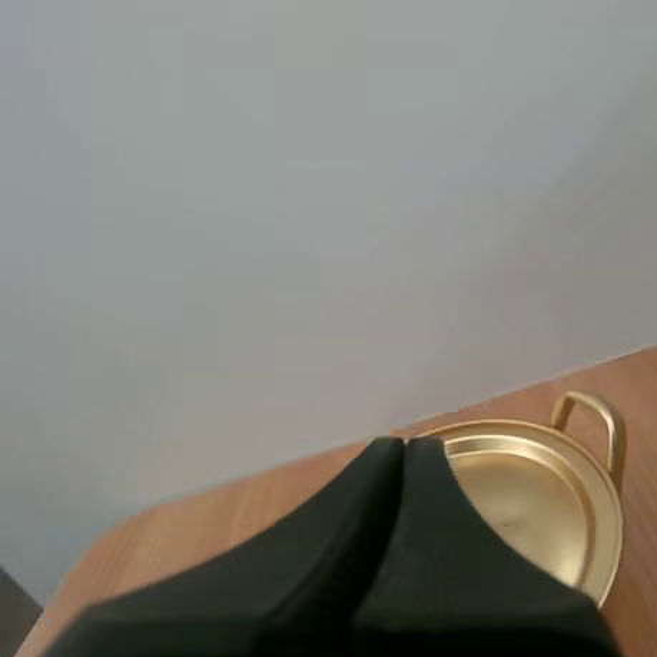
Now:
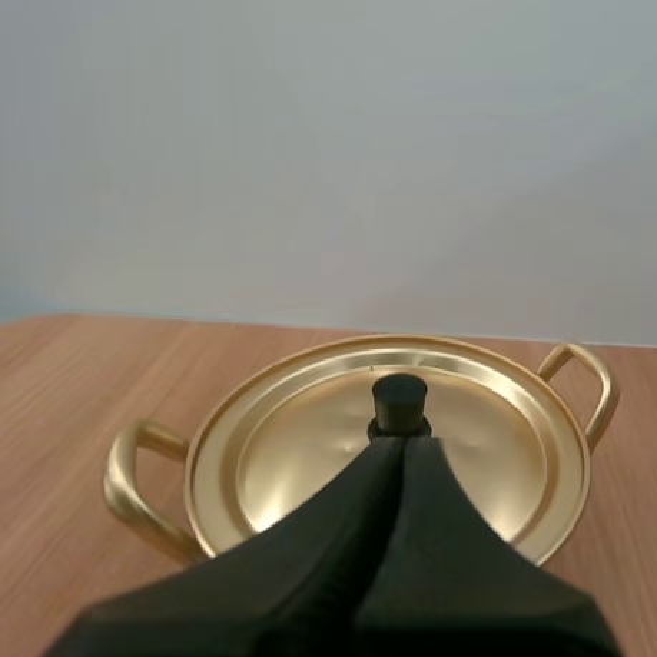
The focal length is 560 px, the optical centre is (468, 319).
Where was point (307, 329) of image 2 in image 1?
[350, 445]
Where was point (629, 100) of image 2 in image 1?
[546, 149]
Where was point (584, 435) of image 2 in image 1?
[607, 472]
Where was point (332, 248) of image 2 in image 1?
[345, 368]
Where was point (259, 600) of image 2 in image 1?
on the gripper
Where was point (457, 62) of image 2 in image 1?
[388, 178]
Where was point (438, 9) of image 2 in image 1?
[355, 144]
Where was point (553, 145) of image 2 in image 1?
[497, 211]
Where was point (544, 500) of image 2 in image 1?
[589, 542]
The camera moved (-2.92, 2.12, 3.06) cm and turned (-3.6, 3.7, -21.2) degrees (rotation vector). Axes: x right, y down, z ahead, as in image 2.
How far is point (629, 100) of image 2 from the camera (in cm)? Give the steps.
Same point in image 1: (546, 149)
Lens distortion: small
With the camera's turn undone = (546, 149) rotated by (3.6, -3.7, 21.2) degrees = (574, 146)
Disparity in x = 574 - 629 = -55 px
Pixels from centre = 574 - 468 = 106 px
Depth = (focal length * move right - pixels from centre * move ahead) / disparity = (560 * (-2.92) - 106 * 3.06) / (-55) = (-1635.2 - 324.36) / (-55) = -1959.56 / (-55) = 35.6 cm
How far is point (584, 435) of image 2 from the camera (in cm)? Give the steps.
Same point in image 1: (607, 472)
Lens distortion: small
With the camera's turn undone = (607, 472) rotated by (3.6, -3.7, 21.2) degrees = (512, 466)
Disparity in x = 512 - 584 = -72 px
Pixels from centre = 512 - 468 = 44 px
Depth = (focal length * move right - pixels from centre * move ahead) / disparity = (560 * (-2.92) - 44 * 3.06) / (-72) = (-1635.2 - 134.64) / (-72) = -1769.84 / (-72) = 24.6 cm
